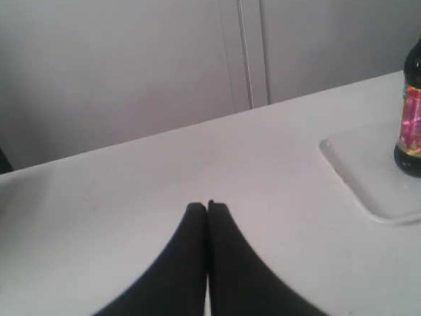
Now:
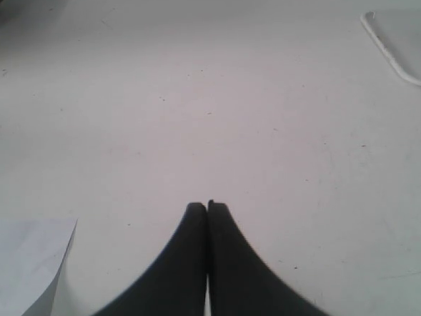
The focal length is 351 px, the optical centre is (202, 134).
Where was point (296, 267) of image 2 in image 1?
out of view
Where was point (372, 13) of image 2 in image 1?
[326, 139]
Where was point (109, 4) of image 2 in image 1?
[89, 177]
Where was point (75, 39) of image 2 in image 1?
[62, 230]
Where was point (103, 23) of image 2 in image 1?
[87, 203]
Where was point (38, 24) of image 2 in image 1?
[25, 219]
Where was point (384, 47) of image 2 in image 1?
[345, 182]
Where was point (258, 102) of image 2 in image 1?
hidden
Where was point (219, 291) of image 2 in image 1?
on the gripper
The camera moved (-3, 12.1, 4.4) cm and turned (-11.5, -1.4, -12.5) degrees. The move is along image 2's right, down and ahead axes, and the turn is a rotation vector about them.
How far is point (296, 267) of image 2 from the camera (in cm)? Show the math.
Match in image 1: out of view, so can't triangulate
Depth by eye ≈ 24.0 cm
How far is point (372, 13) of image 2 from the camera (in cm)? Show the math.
Match in image 1: (326, 139)
Lens distortion: small
Corrected for the turn = (326, 139) rotated by (11.5, 1.4, 12.5) degrees = (341, 97)
Parallax in y = 97 - 13 = 84 px
Pixels from centre = 97 - 134 = -37 px
Depth = (focal length * move down - pixels from centre * move ahead) / parallax = (351 * 12.1 - (-37) * 4.4) / 84 = (4247.1 - (-162.8)) / 84 = 4409.9 / 84 = 52.5 cm
